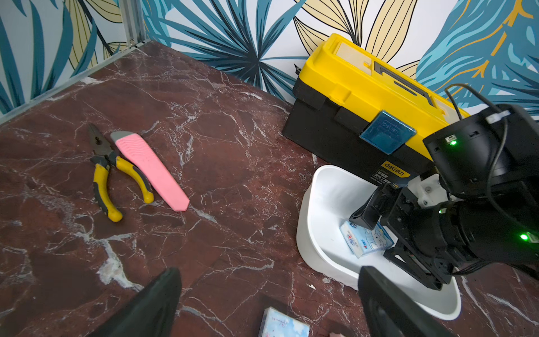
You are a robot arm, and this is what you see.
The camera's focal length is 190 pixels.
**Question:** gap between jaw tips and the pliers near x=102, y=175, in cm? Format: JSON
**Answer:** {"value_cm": 26.9}

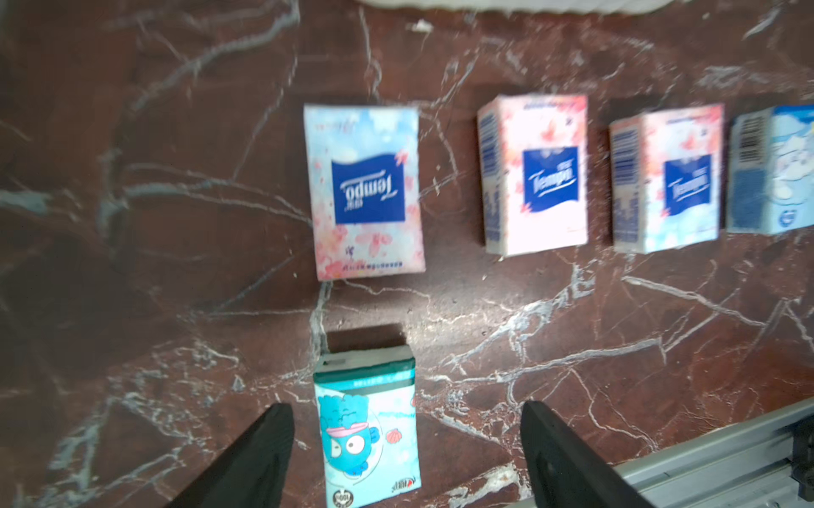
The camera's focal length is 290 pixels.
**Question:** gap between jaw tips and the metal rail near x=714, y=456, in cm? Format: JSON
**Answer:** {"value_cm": 31.2}

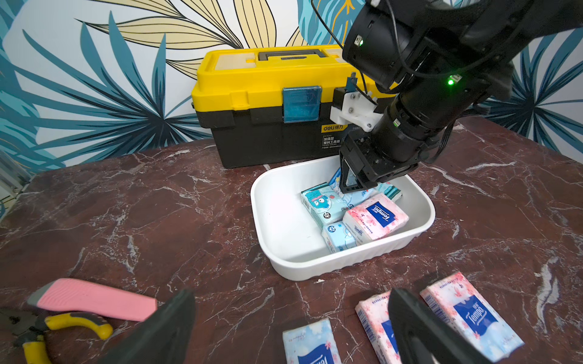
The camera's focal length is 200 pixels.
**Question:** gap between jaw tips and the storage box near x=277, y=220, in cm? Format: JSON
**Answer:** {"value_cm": 24.8}

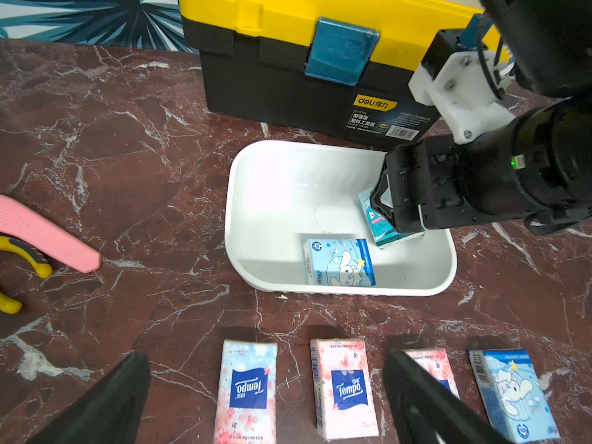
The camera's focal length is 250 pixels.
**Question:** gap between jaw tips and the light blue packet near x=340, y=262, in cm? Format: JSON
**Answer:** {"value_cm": 20.2}

